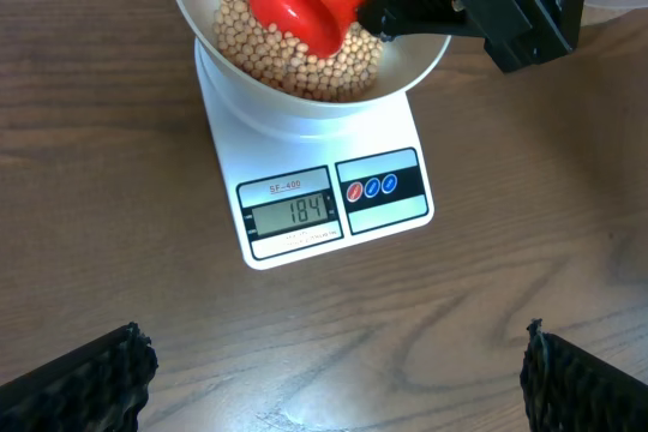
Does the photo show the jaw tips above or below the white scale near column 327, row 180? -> below
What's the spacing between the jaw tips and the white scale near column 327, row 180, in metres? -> around 0.200 metres
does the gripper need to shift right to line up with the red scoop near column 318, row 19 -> no
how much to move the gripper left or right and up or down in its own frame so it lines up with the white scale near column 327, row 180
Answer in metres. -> left: 0.010 metres, down: 0.030 metres
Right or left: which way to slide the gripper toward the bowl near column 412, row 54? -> right
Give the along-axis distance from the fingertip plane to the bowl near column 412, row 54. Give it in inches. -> around 7.9 inches
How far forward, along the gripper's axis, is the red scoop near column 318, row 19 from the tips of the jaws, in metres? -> around 0.198 metres
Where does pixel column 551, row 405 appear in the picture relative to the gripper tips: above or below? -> below
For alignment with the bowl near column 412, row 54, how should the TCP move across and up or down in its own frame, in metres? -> right: 0.046 metres, up: 0.056 metres
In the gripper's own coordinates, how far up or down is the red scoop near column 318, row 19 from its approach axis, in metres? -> up: 0.076 metres
